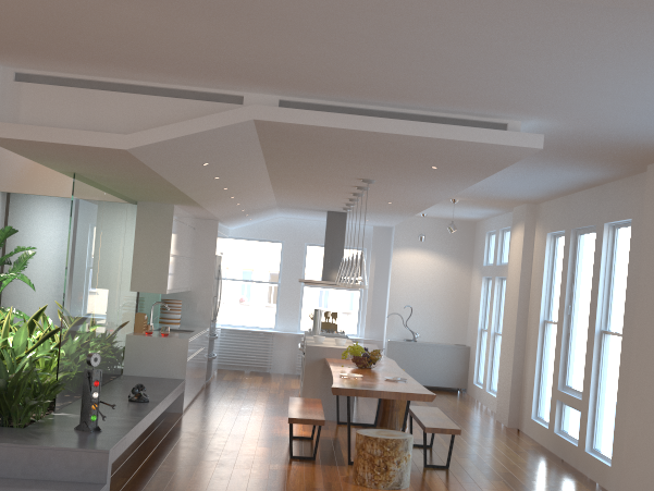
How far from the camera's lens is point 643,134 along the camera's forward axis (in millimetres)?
6150

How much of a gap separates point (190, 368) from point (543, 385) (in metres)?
4.02

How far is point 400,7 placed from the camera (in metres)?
3.89

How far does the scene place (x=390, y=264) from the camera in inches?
615

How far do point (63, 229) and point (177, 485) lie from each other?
198 inches

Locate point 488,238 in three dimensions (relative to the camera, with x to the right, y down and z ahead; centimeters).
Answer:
(244, -10, 1451)

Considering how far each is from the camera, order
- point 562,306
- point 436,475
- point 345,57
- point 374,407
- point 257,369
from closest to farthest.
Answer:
point 345,57 < point 436,475 < point 562,306 < point 374,407 < point 257,369

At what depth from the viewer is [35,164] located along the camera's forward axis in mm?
11268

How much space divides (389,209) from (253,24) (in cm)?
771

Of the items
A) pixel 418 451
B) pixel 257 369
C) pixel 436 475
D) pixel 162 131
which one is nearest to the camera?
pixel 162 131

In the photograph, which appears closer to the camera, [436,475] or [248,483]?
[248,483]

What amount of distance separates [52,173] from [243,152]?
4.70 meters

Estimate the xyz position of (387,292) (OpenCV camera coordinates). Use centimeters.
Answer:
(99, 76, 1556)

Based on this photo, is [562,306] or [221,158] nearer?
[221,158]

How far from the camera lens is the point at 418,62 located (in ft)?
15.8

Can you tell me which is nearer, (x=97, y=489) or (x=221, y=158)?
(x=97, y=489)

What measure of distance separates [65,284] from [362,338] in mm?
8569

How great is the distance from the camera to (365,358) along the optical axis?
32.3 ft

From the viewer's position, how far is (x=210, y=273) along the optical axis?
13207 millimetres

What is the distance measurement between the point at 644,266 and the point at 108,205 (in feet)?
16.1

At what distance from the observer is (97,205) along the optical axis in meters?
8.71

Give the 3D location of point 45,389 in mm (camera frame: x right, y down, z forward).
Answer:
(-2106, 1081, 7384)

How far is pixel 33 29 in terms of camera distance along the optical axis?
16.3 ft
